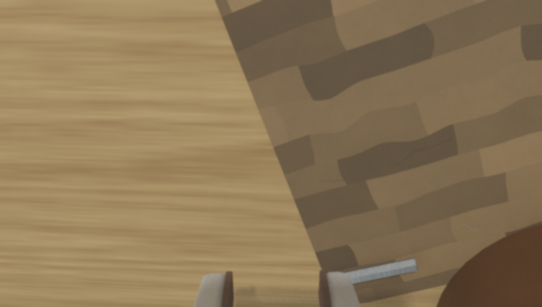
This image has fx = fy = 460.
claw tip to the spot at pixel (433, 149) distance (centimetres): 7.4
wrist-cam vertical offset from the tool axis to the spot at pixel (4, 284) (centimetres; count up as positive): -4.4
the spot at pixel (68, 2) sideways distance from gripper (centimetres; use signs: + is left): +7.0
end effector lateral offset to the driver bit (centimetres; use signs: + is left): -4.3
